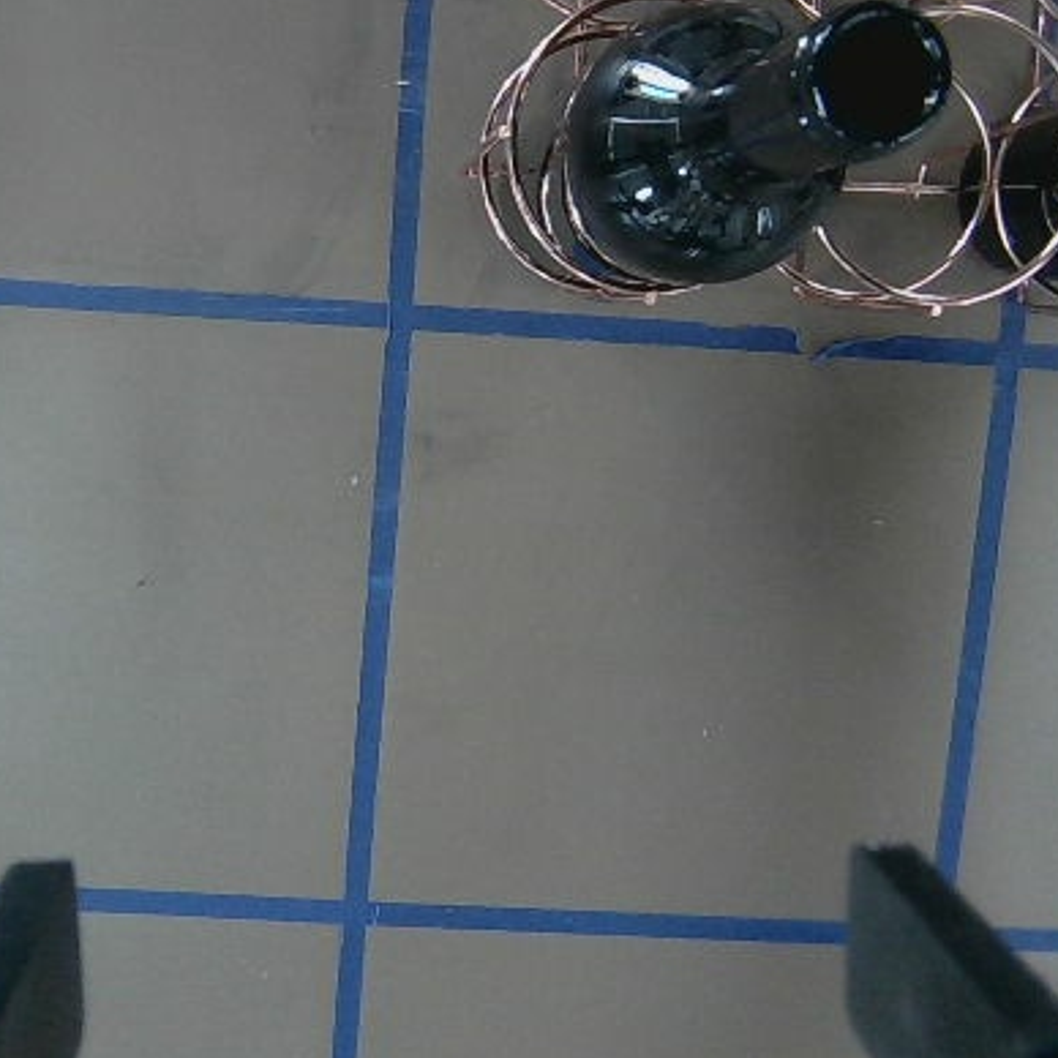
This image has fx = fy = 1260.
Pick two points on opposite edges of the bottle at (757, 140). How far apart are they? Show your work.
Physical size ≈ 6.4 cm
Opposite edges: (755, 8), (759, 270)
Apparent size = √((759 - 755)² + (270 - 8)²) = 262 px
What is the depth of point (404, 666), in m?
0.496
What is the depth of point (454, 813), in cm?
50.3
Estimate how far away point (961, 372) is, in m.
0.490
